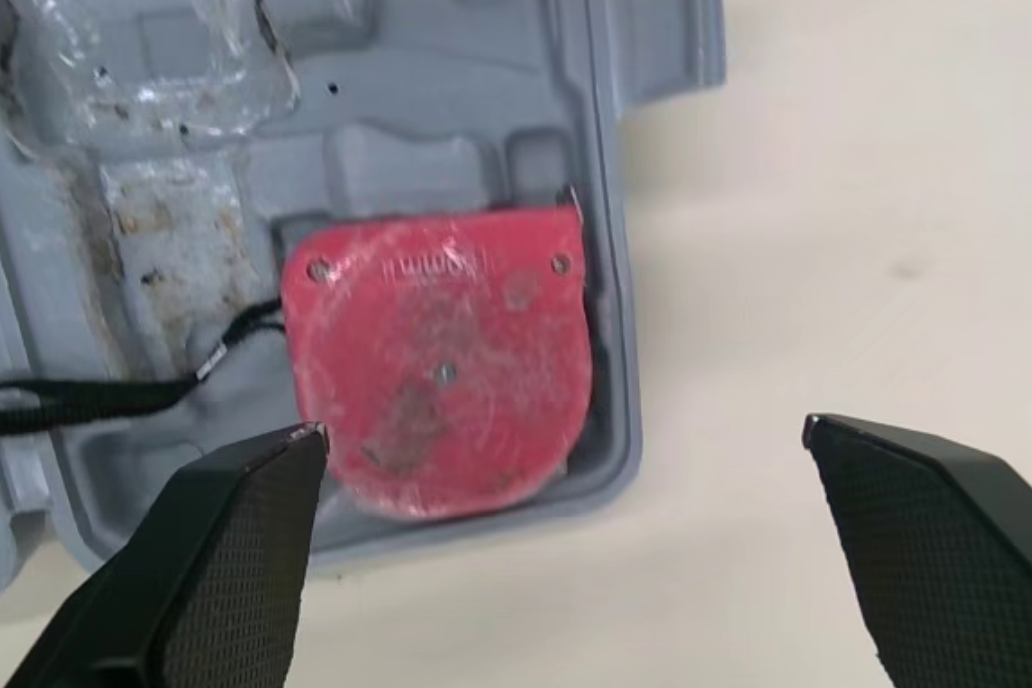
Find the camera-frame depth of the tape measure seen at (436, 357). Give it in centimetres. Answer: About 14.3 centimetres.
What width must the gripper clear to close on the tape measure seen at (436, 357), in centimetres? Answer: About 5.9 centimetres.
